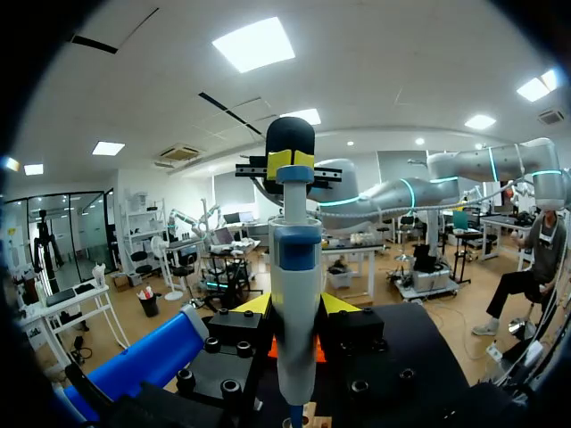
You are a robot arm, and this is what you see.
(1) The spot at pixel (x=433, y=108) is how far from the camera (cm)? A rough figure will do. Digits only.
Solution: 204
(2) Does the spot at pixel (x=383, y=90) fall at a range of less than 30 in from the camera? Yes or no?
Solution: No.
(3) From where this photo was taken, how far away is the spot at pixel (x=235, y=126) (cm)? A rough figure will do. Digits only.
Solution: 278
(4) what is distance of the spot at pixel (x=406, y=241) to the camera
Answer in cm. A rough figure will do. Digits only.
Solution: 425
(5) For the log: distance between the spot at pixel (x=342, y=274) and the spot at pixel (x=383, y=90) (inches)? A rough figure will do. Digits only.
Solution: 101
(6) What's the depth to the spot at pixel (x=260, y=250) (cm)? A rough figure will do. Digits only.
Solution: 525
